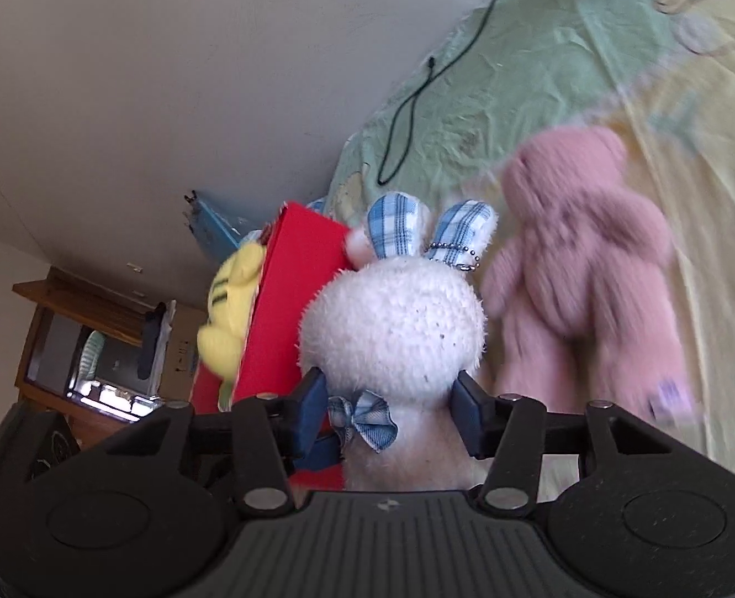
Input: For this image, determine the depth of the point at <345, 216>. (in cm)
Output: 59.3
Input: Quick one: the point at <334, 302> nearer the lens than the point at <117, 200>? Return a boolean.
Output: True
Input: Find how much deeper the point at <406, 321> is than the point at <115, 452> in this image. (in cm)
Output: 6.2
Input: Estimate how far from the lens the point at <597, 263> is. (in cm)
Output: 14.9
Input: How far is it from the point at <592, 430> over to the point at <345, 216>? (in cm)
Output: 54.7
